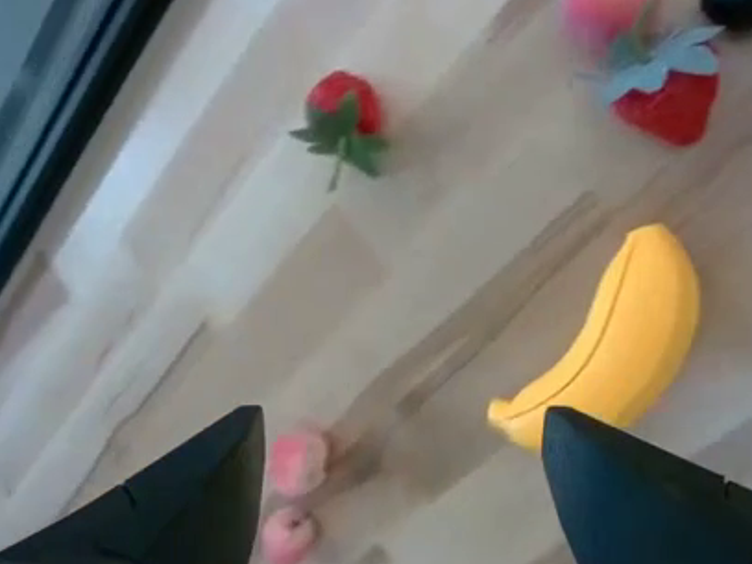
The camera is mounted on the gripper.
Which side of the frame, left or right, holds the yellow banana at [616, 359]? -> right
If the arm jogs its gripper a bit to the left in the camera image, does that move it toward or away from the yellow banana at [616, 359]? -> away from
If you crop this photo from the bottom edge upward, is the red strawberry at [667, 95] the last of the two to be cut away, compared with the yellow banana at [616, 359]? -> yes
